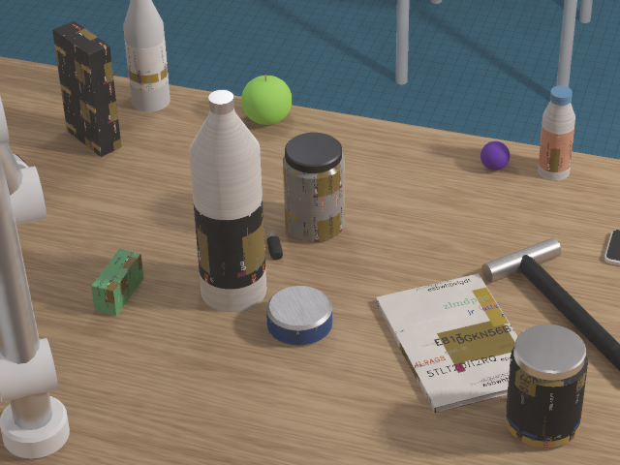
What's the camera's distance to the bottle located at x=557, y=136? Answer in cm. 223 cm
Are the camera and pixel x=54, y=310 separated by more than 400 cm? no
What is the distance between the camera and the book located at x=452, y=340? Answer in cm. 201 cm
What's the z-distance of the box located at x=117, y=282 from the camera? Answer in cm. 206 cm
Give me the range from the camera to the ball located at x=495, y=155. Answer in cm. 228 cm
